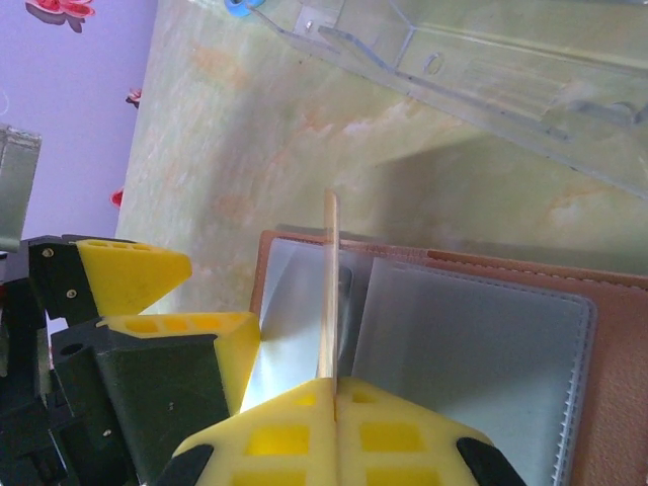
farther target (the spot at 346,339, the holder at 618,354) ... The spot at 346,339.
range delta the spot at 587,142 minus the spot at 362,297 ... -4.3 cm.
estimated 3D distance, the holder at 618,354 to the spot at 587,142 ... 4.7 cm.
